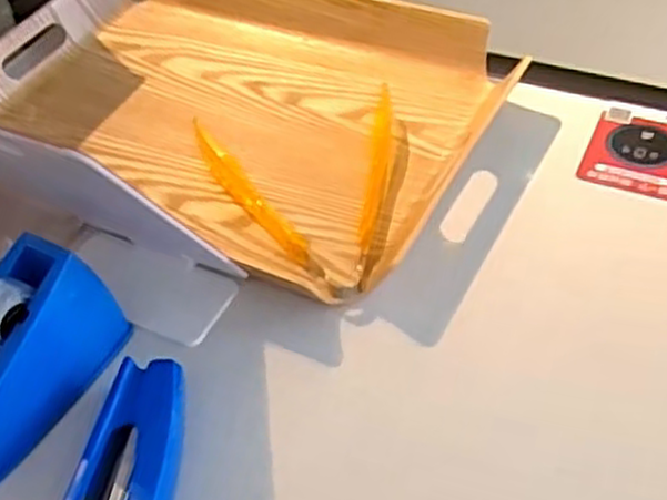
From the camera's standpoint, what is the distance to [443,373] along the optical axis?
537 millimetres

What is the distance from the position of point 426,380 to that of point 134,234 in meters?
0.235

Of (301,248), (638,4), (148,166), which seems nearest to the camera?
(301,248)

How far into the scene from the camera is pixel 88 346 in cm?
52.4

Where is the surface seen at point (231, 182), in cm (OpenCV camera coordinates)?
(-7.8, -5.1, 63.9)

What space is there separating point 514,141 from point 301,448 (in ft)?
1.048

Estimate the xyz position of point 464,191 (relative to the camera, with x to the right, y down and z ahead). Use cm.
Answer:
(9.8, -4.4, 64.6)

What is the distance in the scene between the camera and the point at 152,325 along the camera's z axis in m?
0.609

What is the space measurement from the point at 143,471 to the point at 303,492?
0.092m

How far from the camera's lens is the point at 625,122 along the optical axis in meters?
0.691

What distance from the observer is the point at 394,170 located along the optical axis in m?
0.658

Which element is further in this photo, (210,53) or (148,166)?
(210,53)

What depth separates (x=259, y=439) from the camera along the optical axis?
502 millimetres

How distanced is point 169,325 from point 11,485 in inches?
6.42

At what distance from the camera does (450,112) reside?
0.704 m

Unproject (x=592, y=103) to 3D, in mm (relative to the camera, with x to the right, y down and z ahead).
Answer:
(208, -118, 707)

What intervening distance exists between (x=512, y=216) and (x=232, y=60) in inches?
12.00

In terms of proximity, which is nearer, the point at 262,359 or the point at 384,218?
the point at 262,359

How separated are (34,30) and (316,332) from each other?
1.401 ft

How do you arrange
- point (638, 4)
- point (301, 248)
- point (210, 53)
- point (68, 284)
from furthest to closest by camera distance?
point (638, 4) → point (210, 53) → point (301, 248) → point (68, 284)

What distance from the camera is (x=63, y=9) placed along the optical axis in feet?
2.603

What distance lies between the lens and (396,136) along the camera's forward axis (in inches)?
27.01

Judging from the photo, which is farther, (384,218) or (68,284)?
(384,218)
